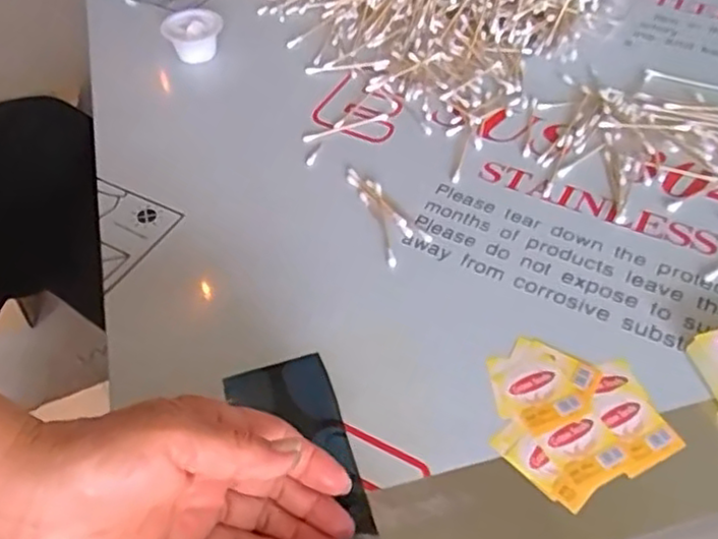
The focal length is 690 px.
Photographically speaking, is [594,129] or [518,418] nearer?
[518,418]

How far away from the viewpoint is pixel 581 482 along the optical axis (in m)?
0.366

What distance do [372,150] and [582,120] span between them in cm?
16.9

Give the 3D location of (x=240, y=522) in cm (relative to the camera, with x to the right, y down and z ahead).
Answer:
(-5.6, 11.9, 32.8)

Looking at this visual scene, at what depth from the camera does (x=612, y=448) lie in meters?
0.378

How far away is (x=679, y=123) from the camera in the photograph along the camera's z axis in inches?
21.49

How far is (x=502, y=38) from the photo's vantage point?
2.036 feet

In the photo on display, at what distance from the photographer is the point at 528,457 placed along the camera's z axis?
376mm

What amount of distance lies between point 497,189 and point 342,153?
12.1 centimetres

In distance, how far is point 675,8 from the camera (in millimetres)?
671

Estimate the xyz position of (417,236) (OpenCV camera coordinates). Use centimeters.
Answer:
(4.0, -2.3, 47.8)

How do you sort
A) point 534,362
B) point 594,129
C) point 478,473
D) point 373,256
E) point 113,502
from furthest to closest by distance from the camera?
point 594,129
point 373,256
point 534,362
point 478,473
point 113,502

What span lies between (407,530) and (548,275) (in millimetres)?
193

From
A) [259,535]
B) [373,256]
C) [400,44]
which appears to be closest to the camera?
[259,535]

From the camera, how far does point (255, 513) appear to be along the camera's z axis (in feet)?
1.088

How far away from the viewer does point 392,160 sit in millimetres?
530

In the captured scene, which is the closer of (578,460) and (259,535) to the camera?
(259,535)

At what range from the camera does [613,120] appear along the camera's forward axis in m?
0.551

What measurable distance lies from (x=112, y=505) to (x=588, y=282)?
1.045ft

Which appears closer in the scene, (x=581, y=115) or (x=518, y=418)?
(x=518, y=418)

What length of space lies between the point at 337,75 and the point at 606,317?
31.2cm

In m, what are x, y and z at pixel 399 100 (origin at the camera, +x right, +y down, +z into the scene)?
(0.034, -0.142, 0.577)

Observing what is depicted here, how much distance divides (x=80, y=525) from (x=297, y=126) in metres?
0.371
